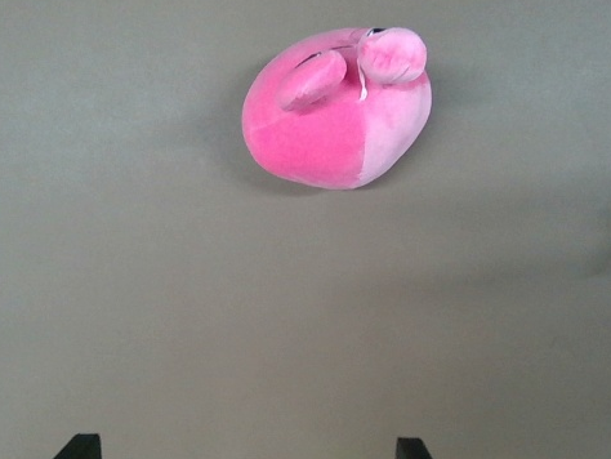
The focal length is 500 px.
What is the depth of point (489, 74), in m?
0.521
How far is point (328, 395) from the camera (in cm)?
61.6
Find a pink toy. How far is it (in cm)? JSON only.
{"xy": [338, 106], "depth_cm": 41.0}
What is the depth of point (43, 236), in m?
0.583
